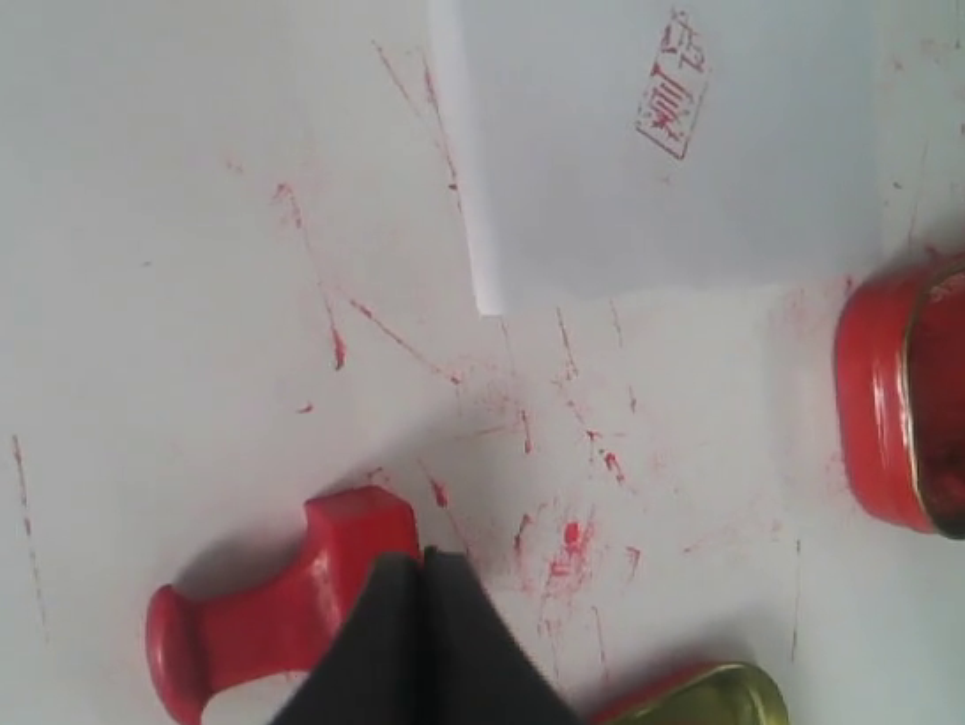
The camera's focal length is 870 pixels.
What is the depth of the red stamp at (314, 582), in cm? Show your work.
Real size ~ 5.7 cm
Edges: (153, 677), (415, 523)
Size in pixels = sqrt((415 - 153)**2 + (677 - 523)**2) = 304 px
Depth = focal length * real size / size in pixels = 870 * 5.7 / 304 = 16.3 cm
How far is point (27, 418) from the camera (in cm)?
15.9
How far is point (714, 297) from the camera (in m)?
0.240
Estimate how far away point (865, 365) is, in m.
0.257
